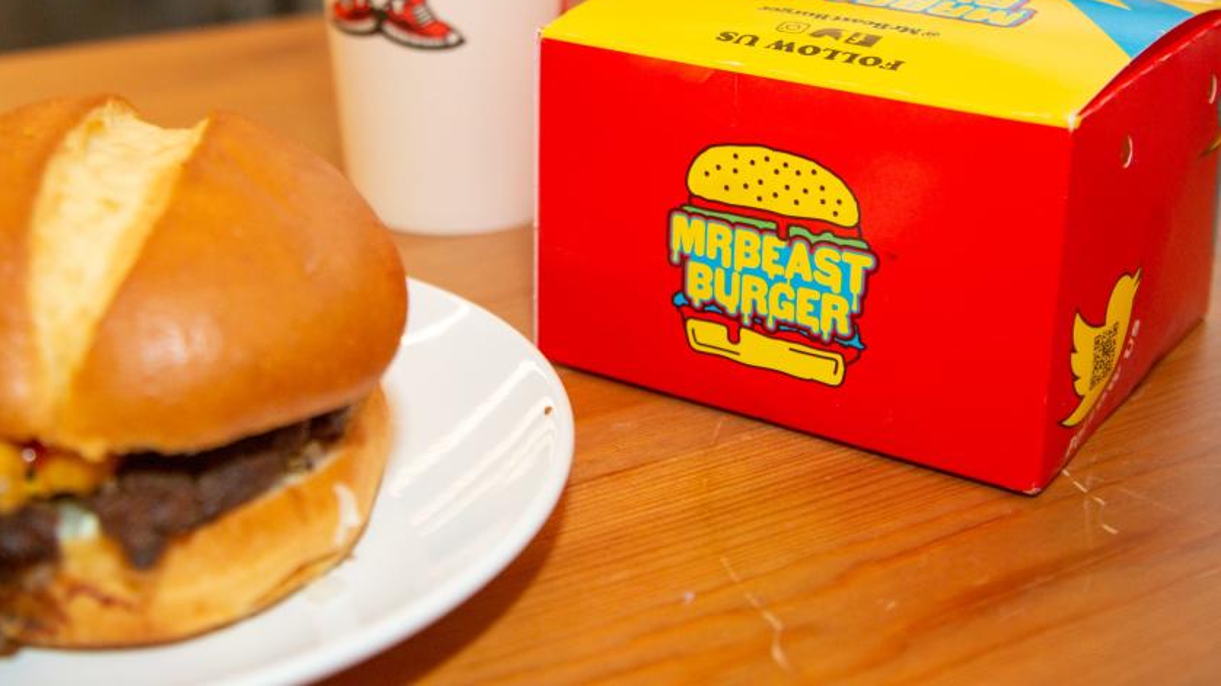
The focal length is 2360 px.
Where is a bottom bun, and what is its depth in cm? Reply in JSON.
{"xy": [216, 557], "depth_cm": 44.3}
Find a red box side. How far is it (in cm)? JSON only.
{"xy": [912, 223], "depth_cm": 49.3}
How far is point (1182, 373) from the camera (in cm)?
55.6
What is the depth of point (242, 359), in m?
0.441
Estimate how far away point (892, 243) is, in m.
0.497
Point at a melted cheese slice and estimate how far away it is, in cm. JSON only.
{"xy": [0, 465], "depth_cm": 43.7}
